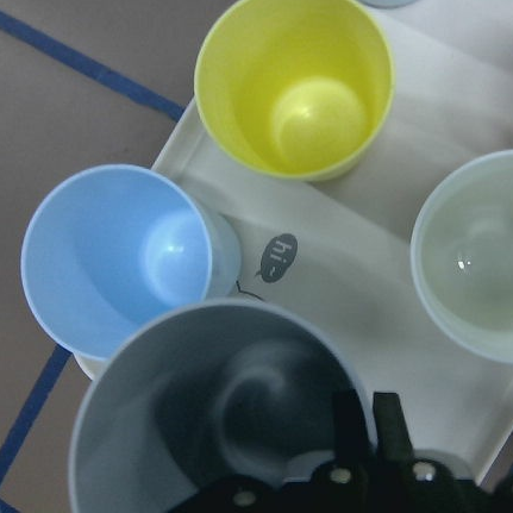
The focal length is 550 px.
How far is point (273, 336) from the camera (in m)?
0.194
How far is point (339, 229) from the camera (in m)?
0.284
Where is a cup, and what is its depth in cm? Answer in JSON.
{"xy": [120, 250], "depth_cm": 26.9}
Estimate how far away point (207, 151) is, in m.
0.290
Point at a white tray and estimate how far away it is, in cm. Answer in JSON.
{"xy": [475, 45], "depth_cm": 27.8}
